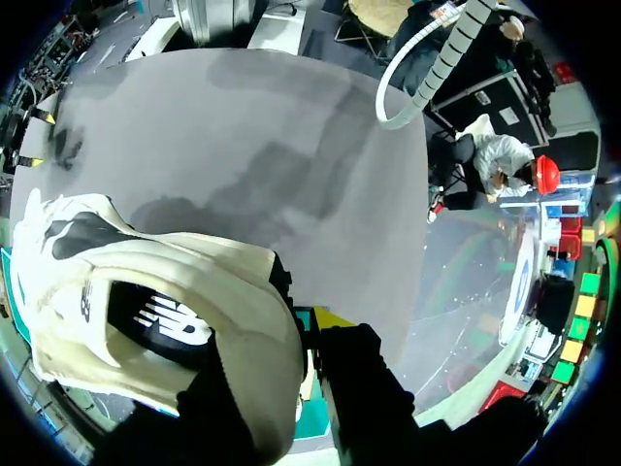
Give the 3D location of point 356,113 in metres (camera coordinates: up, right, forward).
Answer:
(0.293, 0.130, 0.433)

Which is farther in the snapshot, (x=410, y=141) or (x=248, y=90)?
(x=410, y=141)

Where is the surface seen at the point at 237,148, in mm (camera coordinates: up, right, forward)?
(169, -133, 372)

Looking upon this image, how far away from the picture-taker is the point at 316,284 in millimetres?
422

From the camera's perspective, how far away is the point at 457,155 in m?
0.971

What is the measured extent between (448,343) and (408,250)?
2.259 metres

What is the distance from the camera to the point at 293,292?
41.0 centimetres

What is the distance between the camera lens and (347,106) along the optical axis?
1.400 ft

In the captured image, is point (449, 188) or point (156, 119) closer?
point (156, 119)

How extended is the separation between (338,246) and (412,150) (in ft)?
1.136

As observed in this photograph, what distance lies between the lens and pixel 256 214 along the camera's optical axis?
1.272 feet

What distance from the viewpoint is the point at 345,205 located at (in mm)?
433

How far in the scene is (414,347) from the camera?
153.1 centimetres

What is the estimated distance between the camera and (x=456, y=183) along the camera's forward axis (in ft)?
4.688

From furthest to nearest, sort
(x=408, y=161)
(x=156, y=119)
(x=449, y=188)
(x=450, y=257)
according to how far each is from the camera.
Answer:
(x=450, y=257) → (x=449, y=188) → (x=408, y=161) → (x=156, y=119)

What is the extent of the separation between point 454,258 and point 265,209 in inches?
78.60

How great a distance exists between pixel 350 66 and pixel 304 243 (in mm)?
1628

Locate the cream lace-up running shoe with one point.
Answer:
(185, 282)
